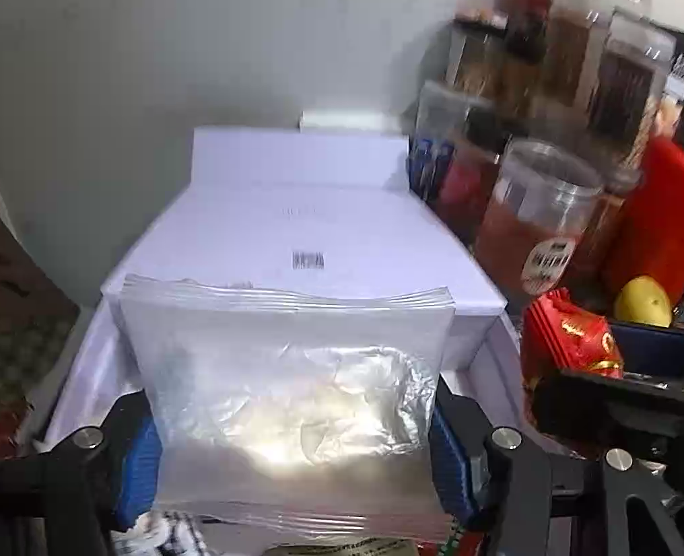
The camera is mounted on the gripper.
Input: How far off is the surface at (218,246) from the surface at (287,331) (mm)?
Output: 173 mm
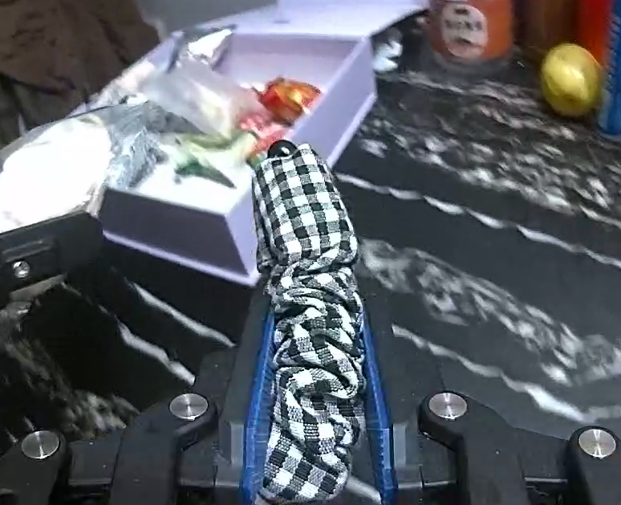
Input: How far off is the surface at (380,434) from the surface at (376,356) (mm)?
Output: 21 mm
